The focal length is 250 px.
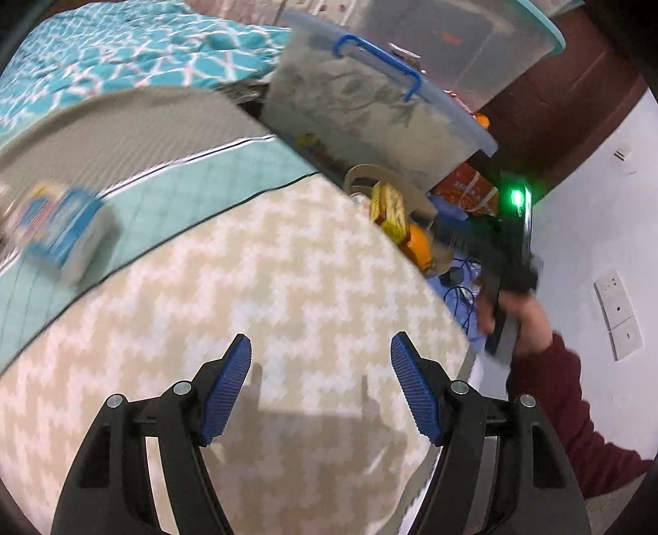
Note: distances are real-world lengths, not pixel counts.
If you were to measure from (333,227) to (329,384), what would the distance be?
0.147m

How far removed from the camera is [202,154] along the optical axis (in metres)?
0.224

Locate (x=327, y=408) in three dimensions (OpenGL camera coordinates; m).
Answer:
(0.003, -0.091, -0.157)

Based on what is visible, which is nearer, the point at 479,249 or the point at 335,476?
the point at 335,476

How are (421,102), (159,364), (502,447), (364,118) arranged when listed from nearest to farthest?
(502,447) → (159,364) → (421,102) → (364,118)

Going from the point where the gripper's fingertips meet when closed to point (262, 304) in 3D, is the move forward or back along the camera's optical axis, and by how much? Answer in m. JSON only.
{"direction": "forward", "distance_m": 0.045}

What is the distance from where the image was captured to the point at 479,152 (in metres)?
0.913

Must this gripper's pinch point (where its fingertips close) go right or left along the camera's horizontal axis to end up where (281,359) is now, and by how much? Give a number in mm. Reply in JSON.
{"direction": "left", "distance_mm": 28}

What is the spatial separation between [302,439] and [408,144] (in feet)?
1.429

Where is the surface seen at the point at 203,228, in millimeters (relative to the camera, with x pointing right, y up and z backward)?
(-96, 38, -183)

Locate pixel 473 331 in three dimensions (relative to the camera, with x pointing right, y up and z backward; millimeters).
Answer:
(429, -158, -618)

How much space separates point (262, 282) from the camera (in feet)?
0.602

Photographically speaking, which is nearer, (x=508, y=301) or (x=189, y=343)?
(x=189, y=343)

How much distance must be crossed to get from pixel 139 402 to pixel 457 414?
0.108 meters

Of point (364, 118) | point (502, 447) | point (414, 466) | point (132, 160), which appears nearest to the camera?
point (502, 447)

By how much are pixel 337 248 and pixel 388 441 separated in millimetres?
175

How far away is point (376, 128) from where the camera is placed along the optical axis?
1.233ft

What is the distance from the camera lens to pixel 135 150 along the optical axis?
0.187 m

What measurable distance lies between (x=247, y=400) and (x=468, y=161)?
1.250m

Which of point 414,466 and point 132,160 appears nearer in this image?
point 414,466

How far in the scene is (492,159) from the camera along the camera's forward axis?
90.1 cm

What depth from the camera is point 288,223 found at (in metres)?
0.224

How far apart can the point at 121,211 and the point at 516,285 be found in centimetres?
35.8

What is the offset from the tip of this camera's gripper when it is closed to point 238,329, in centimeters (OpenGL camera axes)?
(-5.6, 0.0, -2.8)

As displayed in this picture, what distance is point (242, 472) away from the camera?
111 millimetres

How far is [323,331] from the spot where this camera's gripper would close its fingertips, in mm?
56

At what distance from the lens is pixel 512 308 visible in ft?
0.669
